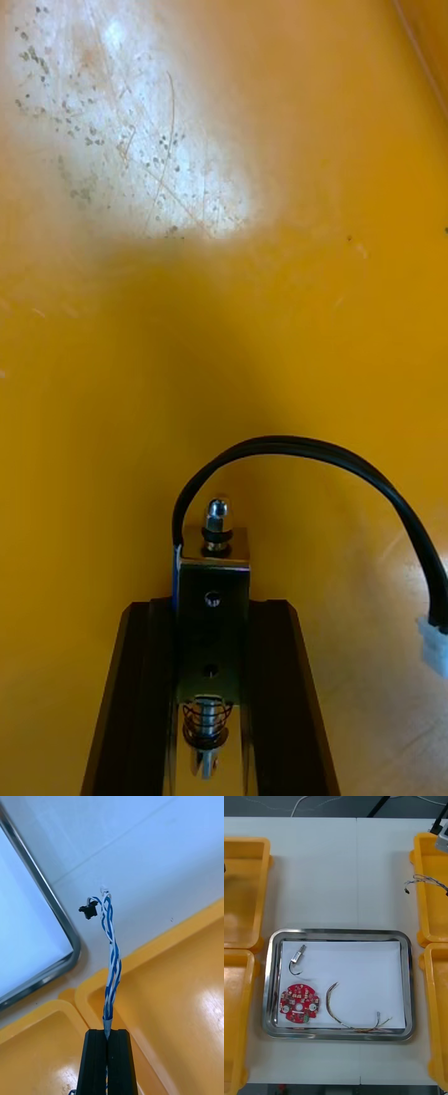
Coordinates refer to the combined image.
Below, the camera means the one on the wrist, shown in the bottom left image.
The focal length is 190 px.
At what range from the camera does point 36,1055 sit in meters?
0.308

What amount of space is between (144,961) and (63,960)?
0.129 metres

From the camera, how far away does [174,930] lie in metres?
0.206

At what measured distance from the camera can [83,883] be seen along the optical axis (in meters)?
0.274

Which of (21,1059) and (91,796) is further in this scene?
(21,1059)

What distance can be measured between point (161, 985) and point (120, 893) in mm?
148

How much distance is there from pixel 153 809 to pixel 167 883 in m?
0.102

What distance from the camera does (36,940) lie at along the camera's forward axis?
289mm

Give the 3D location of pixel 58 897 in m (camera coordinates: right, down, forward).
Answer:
(-0.076, -0.073, 0.280)

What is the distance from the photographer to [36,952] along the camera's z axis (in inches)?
11.44

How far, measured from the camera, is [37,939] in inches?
11.35

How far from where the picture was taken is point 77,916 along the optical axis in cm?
28.0

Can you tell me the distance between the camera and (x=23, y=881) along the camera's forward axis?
282 millimetres

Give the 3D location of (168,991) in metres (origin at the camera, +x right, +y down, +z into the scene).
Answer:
(0.091, 0.068, 0.273)

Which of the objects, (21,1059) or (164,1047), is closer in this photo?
(164,1047)

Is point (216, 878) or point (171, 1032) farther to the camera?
point (171, 1032)

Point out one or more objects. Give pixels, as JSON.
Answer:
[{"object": "twisted cable", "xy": [112, 955]}]

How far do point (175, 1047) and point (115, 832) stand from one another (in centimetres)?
33.1
